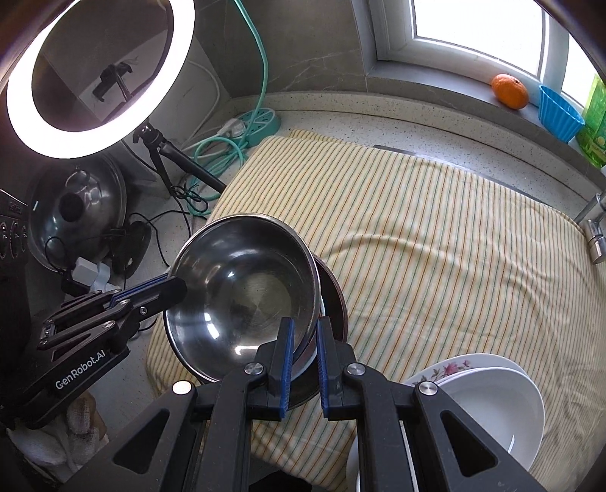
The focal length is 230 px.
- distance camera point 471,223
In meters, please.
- 0.220 m
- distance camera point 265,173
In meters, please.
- 0.329 m
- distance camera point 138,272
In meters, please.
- 0.375 m
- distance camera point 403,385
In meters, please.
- 0.070 m
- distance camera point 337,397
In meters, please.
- 0.069 m
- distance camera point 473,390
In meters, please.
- 0.130 m
